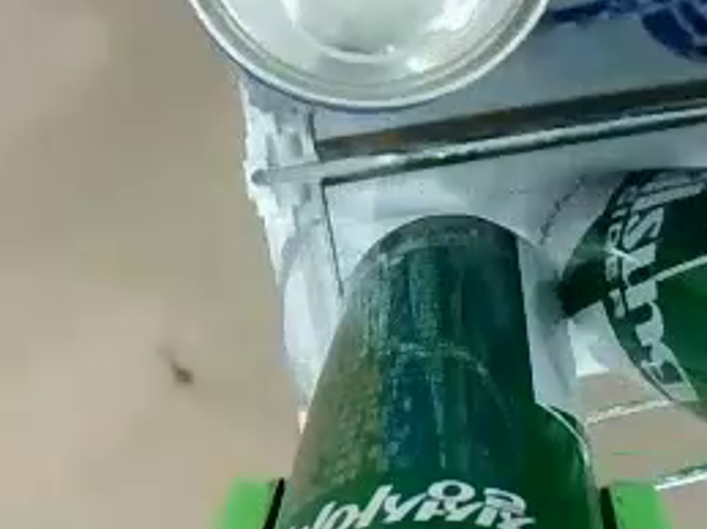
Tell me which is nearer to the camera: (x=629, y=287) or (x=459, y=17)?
(x=459, y=17)

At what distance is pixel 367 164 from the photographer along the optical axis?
0.260 meters

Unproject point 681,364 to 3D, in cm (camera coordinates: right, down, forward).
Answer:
(5.9, 1.8, 17.0)

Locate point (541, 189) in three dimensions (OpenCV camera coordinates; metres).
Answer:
(0.051, -0.020, 0.263)

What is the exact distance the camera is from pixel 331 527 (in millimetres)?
109

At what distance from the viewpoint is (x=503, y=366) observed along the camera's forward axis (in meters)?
0.144

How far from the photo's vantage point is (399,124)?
25.9 centimetres

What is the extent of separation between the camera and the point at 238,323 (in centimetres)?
26.8

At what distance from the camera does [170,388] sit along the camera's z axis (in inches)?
10.64

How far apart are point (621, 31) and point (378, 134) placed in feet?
0.238

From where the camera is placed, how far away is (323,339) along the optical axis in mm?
267

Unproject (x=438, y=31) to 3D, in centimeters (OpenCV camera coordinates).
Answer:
(1.1, -3.0, 12.2)

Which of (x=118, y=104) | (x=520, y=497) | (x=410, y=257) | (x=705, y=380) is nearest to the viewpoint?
(x=520, y=497)

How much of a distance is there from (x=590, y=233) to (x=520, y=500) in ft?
0.461

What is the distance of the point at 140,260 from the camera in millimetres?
266

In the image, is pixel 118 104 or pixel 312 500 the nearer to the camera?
pixel 312 500

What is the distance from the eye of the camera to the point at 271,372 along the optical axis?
0.270 m

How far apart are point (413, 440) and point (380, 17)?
2.10 inches

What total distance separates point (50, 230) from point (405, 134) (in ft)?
0.331

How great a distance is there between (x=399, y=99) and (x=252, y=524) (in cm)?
6.0

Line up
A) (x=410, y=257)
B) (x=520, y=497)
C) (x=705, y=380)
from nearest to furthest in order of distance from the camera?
(x=520, y=497) < (x=705, y=380) < (x=410, y=257)

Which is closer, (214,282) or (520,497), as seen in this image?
(520,497)

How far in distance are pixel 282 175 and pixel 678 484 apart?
14.7 cm
